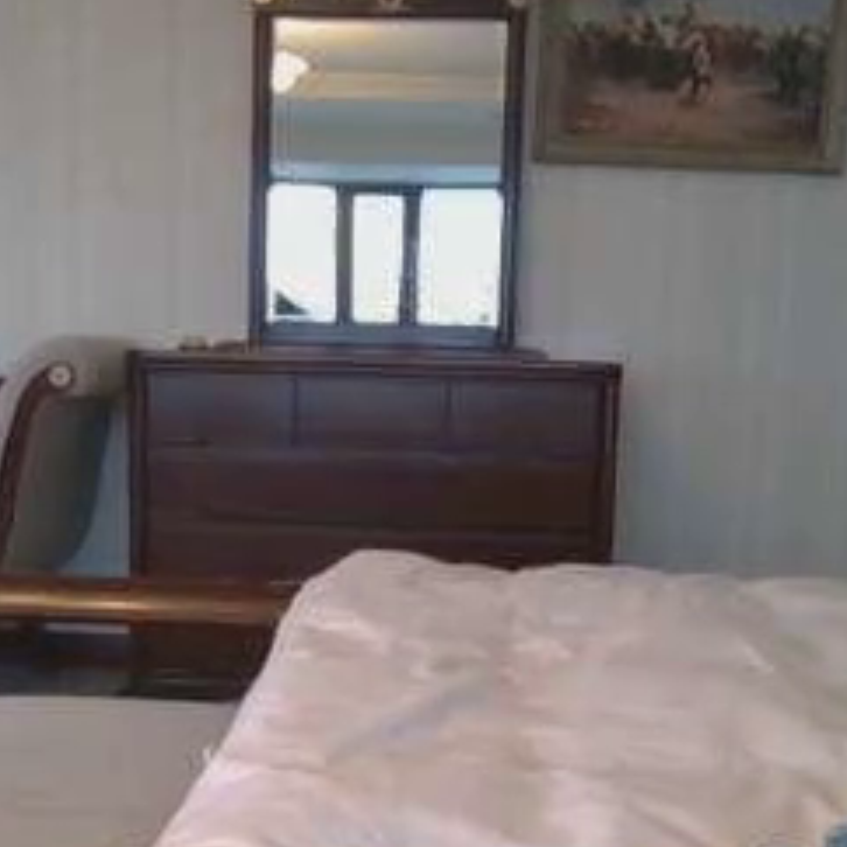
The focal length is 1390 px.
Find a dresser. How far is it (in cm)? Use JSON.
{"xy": [278, 460], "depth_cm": 326.8}
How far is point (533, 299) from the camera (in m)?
3.67
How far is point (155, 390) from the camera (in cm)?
325.5
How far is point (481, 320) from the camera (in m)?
3.65
